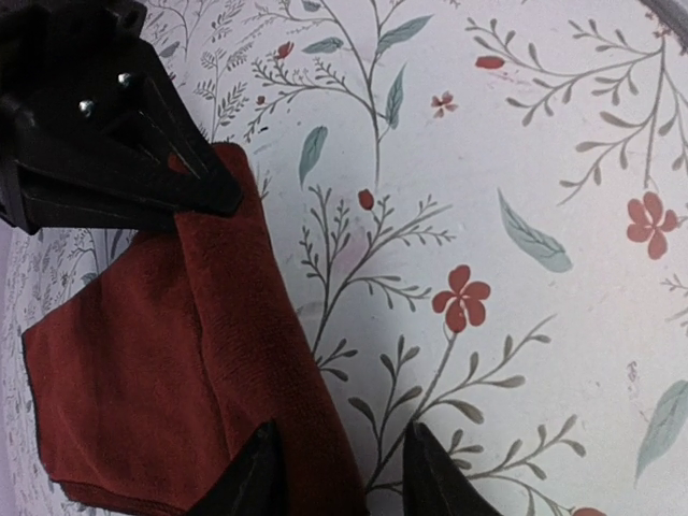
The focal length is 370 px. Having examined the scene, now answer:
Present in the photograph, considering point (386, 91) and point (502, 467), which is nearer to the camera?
point (502, 467)

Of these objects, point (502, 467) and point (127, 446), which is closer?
point (502, 467)

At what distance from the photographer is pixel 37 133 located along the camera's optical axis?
0.077 m

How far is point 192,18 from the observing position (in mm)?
249

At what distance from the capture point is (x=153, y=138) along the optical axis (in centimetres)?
12.8

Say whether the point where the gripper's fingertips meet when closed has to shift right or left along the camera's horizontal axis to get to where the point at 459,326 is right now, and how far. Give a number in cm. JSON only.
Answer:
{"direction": "right", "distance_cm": 3.4}

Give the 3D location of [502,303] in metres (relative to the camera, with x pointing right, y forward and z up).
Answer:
(0.046, 0.097, -0.015)

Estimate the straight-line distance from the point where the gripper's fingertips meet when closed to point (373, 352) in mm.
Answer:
29

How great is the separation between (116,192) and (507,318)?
125mm

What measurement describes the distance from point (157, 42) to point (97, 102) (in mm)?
248

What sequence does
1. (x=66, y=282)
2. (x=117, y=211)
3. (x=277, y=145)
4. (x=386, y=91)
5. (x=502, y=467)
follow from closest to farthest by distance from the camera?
(x=502, y=467)
(x=117, y=211)
(x=386, y=91)
(x=277, y=145)
(x=66, y=282)

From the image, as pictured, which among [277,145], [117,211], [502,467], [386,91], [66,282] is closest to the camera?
[502,467]

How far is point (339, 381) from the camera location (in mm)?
115

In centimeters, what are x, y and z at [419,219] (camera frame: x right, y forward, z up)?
(2.5, 11.5, 1.1)

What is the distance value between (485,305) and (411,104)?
0.077 meters

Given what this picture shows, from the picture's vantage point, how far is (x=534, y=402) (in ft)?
0.281

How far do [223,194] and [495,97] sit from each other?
0.331 feet

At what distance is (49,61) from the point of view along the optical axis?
8.6cm

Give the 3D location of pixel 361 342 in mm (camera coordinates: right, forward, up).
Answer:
(7, 115, -29)

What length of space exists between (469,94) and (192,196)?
102 mm

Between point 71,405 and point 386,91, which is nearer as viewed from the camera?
point 386,91

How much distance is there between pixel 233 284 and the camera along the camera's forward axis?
0.104 meters

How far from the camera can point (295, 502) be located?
0.086 metres

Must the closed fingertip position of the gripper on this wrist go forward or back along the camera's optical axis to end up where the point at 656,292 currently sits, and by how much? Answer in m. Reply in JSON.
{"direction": "back", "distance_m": 0.018}

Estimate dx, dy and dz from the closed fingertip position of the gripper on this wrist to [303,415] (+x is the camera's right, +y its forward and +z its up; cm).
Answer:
(-1.0, -0.4, 0.9)

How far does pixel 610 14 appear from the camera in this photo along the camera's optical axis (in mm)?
94

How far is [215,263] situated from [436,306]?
68mm
